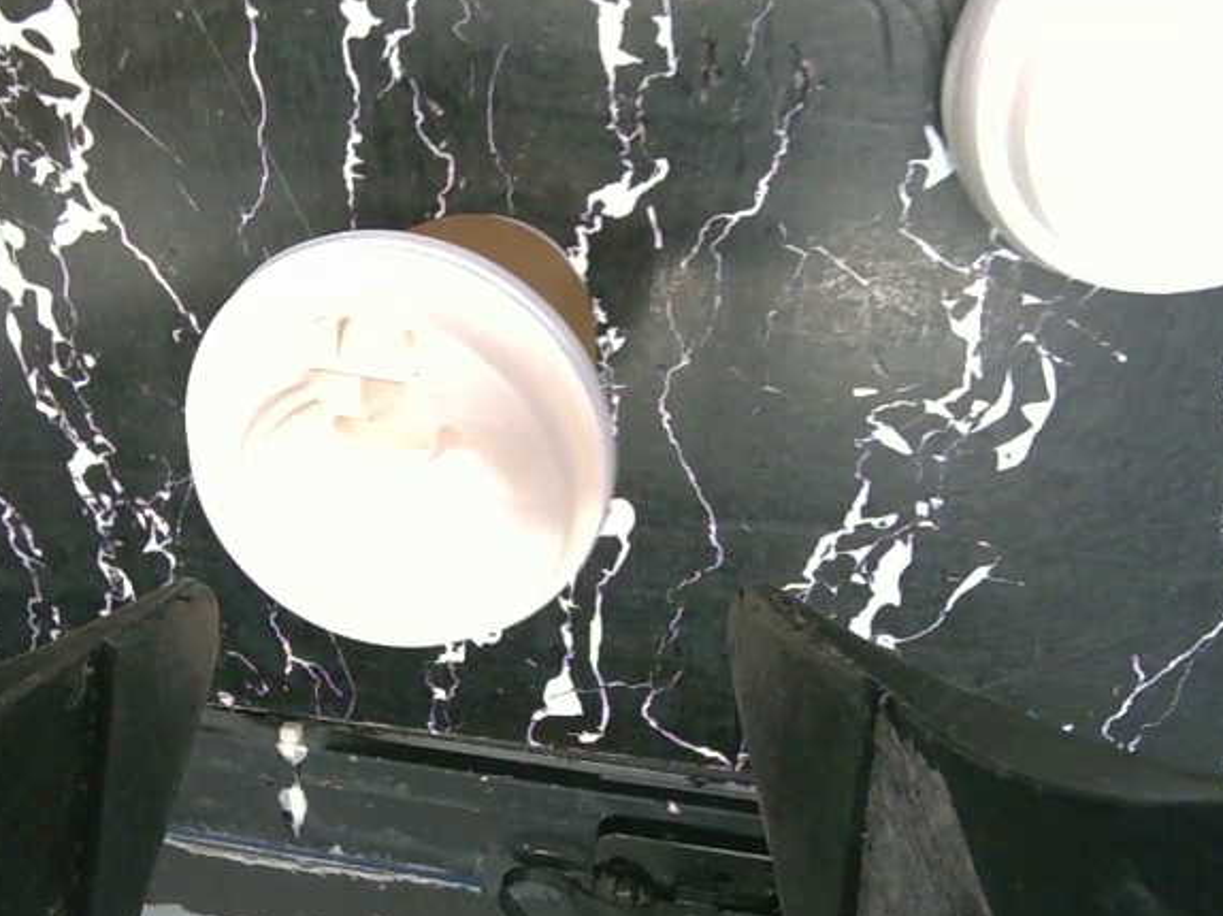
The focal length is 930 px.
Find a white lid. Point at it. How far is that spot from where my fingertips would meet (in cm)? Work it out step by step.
Where the fingertips would meet: pixel (466, 602), depth ≈ 14.9 cm
White lid: pixel (397, 407), depth ≈ 17.1 cm
Ahead = object depth - fingertip depth = 17.1 - 14.9 = 2.2 cm
Right of the fingertips ≈ -1.4 cm
Down from the fingertips ≈ -3.3 cm
Distance = √(ahead² + right² + down²) = √(2.2² + (-1.4)² + (-3.3)²) = 4.2 cm
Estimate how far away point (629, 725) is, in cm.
33.2
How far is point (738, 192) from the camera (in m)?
0.238
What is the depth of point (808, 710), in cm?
11.2
